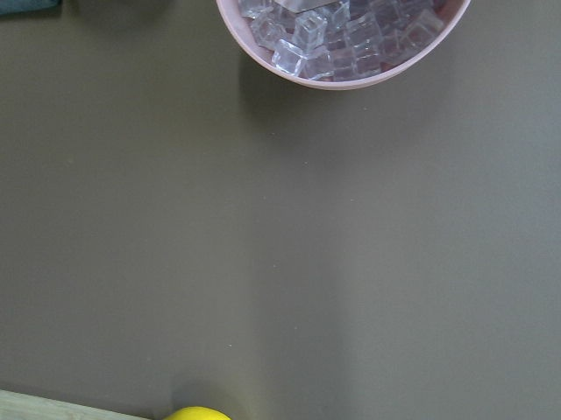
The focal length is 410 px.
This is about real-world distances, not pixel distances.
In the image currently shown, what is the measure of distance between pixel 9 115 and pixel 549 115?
560 mm

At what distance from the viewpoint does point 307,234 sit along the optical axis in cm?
40.0

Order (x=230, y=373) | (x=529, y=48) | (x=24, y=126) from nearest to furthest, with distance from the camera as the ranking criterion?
(x=529, y=48)
(x=230, y=373)
(x=24, y=126)

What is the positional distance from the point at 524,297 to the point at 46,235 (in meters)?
0.496

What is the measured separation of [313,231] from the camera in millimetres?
399

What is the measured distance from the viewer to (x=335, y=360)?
396 millimetres

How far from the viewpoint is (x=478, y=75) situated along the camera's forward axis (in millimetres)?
367

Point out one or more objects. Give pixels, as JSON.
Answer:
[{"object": "pink ice bowl", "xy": [351, 78]}, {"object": "lemon", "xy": [198, 413]}]

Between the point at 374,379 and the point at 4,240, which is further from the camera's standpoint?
the point at 4,240

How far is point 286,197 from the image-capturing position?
0.403m

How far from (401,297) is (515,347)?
10.8cm

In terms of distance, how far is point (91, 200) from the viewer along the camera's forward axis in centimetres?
44.6

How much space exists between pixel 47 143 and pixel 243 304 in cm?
28.5

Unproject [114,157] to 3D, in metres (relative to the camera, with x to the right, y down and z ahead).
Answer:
(-0.181, -0.056, 0.439)

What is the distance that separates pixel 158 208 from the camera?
430mm

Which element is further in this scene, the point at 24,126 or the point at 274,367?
the point at 24,126

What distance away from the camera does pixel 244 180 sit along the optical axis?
0.412 meters

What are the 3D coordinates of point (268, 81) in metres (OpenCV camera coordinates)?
(-0.013, -0.127, 0.405)
